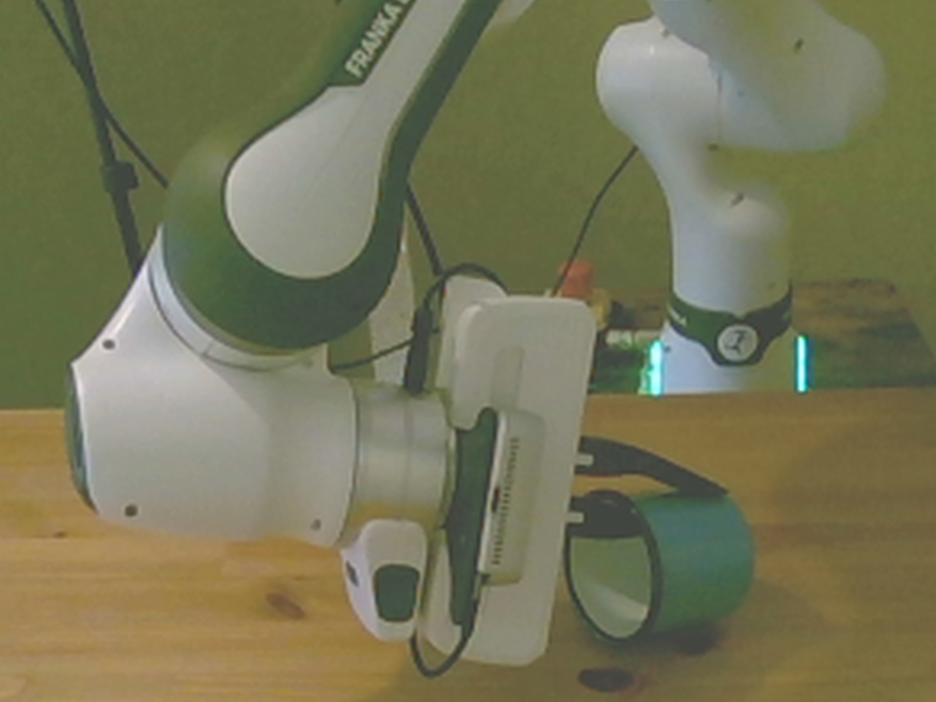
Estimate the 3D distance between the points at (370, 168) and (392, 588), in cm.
21.0
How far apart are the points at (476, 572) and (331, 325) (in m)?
0.18
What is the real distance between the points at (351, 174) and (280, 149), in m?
0.03
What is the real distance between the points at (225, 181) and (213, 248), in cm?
2.8
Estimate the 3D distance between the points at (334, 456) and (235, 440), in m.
0.05
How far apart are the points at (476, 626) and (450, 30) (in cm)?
29.9
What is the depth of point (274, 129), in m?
0.52
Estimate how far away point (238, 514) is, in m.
0.59
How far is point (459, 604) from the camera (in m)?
0.67
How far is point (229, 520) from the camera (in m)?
0.60
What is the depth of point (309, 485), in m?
0.60
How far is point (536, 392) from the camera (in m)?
0.66
